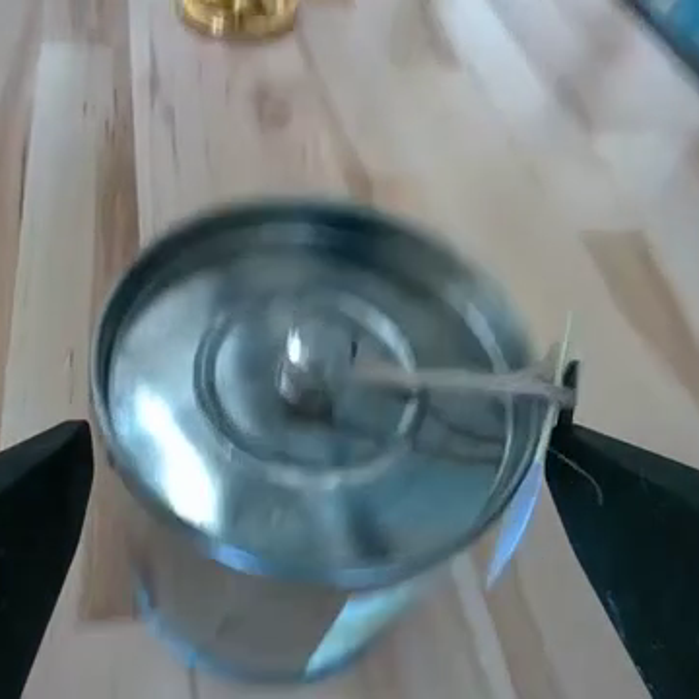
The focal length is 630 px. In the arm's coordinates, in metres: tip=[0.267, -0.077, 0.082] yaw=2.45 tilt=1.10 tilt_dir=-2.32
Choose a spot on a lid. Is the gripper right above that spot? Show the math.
Lid: at (204, 381)
Going straight down, the gripper lands at: (324, 465)
Error right in the image ≈ -0.021 m
Error up in the image ≈ 0.005 m
Image right, in the arm's axes = (cos(yaw), sin(yaw)) = (cos(2.45), sin(2.45)) = (-0.770, 0.638)
Image up, in the arm's axes = (-sin(yaw), cos(yaw)) = (-0.638, -0.770)
Move = error right × image right + error up × image up = -0.021 × (-0.770, 0.638) + 0.005 × (-0.638, -0.770) = (0.013, -0.017) m
Goal = tip + move = (0.267, -0.077) + (0.013, -0.017) = (0.280, -0.094) m
Distance to move = √(0.013² + (-0.017)²) = 0.021 m
Lined up (within 0.02 m)? 0.021 ≥ 0.02, so no
